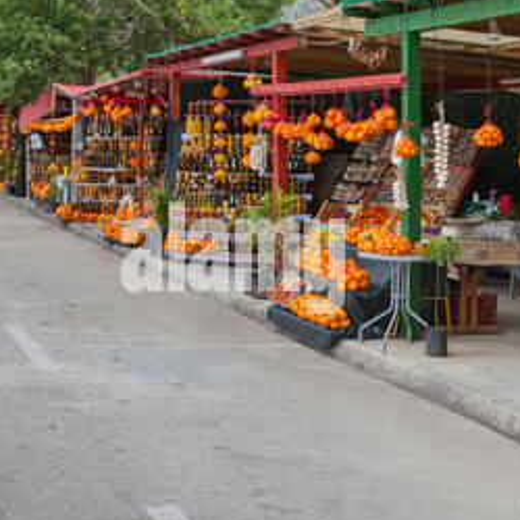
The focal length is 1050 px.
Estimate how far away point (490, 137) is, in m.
10.10
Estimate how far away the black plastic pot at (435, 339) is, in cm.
973.4
